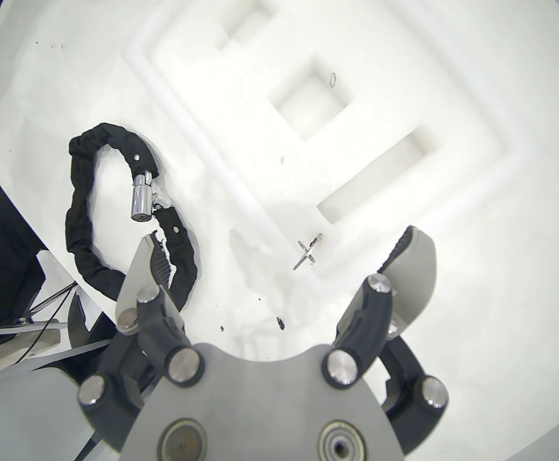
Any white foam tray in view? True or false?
true
